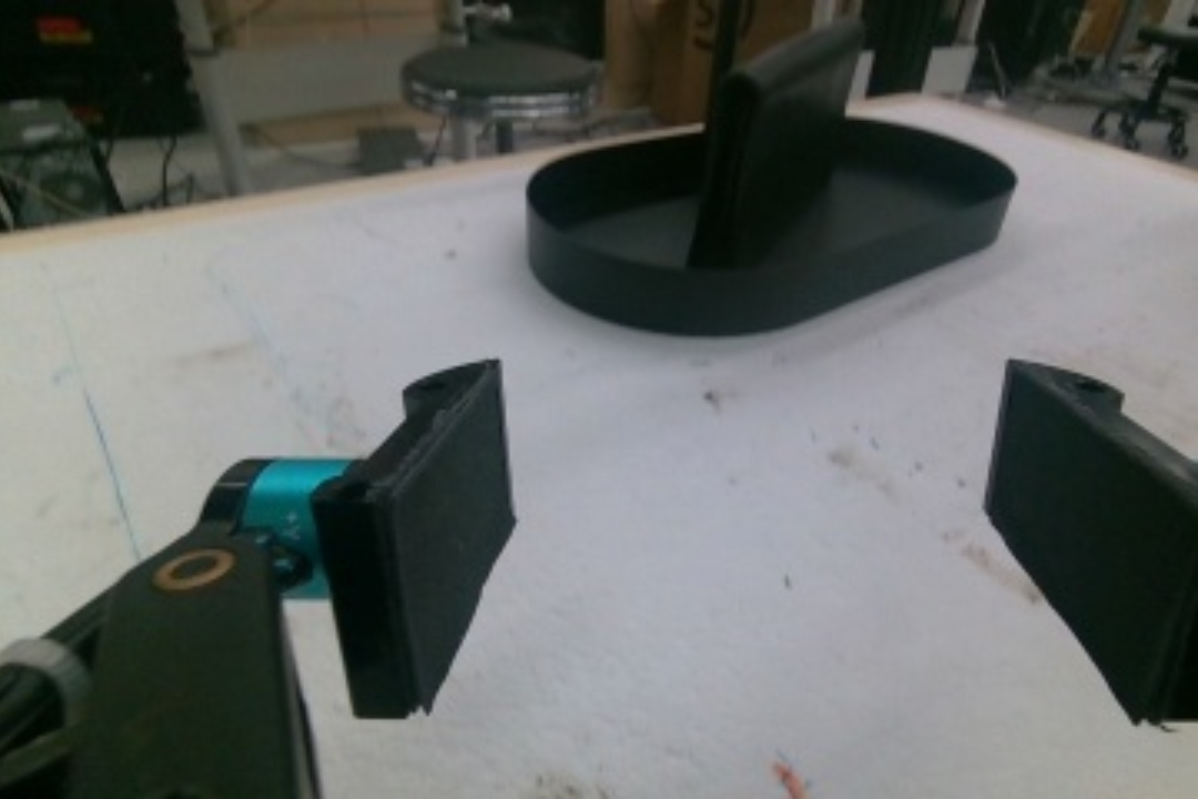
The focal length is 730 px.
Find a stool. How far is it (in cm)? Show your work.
Pixel: (500, 84)
Endpoints: (418, 106), (591, 90)
Size in pixels = √((591 − 418)² + (106 − 90)²) = 174 px
Physical size ≈ 26.0 cm
Depth = focal length × physical size / size in pixels = 730 × 26.0 / 174 = 109.1 cm
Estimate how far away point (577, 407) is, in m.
0.248
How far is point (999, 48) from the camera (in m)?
3.354
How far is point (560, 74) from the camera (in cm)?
112.6
